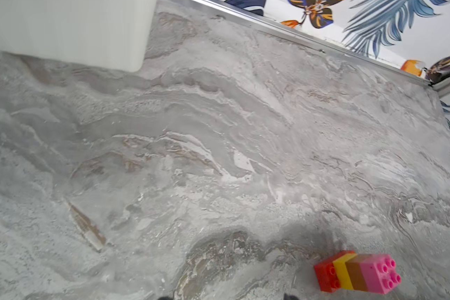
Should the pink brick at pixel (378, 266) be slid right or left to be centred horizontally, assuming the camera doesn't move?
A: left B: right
A
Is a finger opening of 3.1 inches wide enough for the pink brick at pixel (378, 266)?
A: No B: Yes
B
